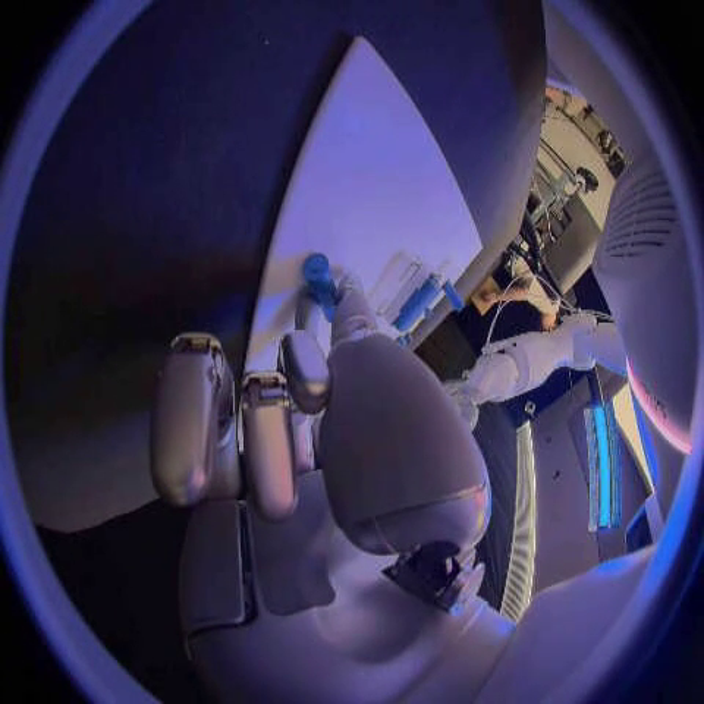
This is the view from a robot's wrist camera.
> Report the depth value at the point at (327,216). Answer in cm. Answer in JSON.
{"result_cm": 8.9}
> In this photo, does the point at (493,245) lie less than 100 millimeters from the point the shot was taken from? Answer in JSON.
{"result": false}
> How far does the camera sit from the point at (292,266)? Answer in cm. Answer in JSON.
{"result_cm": 10.0}
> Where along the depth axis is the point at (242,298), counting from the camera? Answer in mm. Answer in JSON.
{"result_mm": 97}
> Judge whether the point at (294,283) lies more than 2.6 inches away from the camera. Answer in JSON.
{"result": true}
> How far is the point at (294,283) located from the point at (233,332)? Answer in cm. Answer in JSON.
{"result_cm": 4.5}
